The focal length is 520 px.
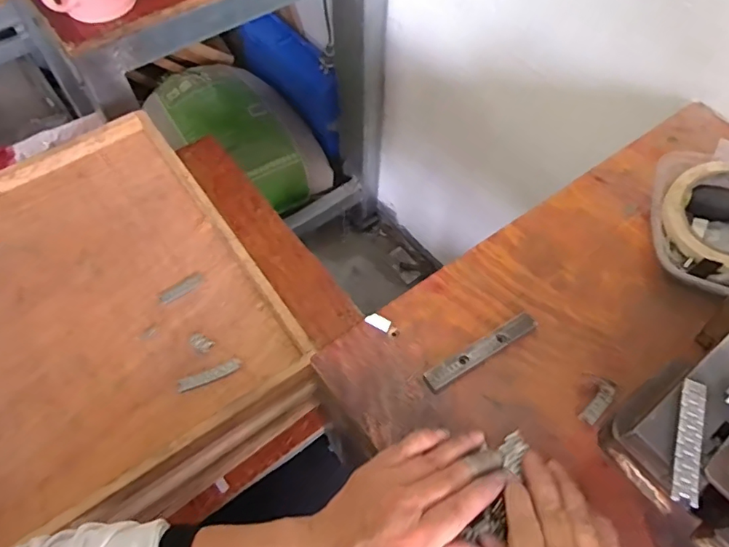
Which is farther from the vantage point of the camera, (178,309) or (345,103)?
(345,103)

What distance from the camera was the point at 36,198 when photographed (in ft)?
1.904

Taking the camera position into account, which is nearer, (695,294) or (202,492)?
(695,294)

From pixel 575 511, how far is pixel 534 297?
0.171 metres

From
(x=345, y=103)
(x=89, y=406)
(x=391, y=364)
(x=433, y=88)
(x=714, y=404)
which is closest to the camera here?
(x=714, y=404)

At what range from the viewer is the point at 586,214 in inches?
18.79

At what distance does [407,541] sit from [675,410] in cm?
17.0

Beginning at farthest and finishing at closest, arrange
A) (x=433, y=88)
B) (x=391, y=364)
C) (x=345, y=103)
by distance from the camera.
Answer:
1. (x=345, y=103)
2. (x=433, y=88)
3. (x=391, y=364)

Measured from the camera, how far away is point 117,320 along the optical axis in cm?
50.8

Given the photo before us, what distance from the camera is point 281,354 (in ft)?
1.625

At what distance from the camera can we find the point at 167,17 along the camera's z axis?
0.663m

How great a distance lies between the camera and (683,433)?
0.279 m

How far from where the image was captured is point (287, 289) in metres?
0.709

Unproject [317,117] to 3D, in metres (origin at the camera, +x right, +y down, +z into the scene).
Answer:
(-0.109, -0.361, 1.196)

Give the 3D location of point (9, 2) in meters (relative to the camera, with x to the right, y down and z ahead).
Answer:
(-0.719, -0.549, 1.048)

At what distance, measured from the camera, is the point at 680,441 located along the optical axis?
0.909ft

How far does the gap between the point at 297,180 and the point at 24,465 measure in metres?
0.871

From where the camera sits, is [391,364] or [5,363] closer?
[391,364]

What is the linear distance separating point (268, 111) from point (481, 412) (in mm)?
972

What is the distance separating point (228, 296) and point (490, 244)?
26.2cm

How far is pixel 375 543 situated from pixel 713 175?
41.4 cm

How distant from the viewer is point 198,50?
4.376 ft

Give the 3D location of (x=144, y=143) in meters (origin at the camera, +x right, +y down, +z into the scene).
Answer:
(-0.268, -0.158, 0.630)
